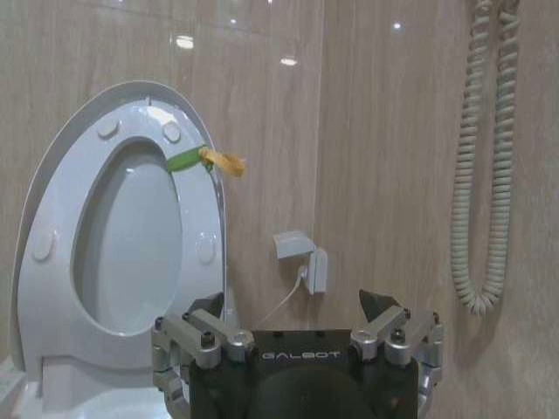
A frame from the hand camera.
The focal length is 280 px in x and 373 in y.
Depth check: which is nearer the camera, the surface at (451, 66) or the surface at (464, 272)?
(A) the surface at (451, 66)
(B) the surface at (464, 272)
(B)
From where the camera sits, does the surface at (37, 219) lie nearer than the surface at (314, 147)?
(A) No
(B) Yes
(B)
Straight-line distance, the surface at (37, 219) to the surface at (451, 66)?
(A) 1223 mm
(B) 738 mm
(B)
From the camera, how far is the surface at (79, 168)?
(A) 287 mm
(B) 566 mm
(B)
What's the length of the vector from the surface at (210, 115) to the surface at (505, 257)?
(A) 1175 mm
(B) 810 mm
(B)
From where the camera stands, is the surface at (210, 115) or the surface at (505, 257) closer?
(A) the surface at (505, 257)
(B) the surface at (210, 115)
(A)
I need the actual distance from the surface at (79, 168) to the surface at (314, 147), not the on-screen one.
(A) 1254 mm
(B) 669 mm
(B)
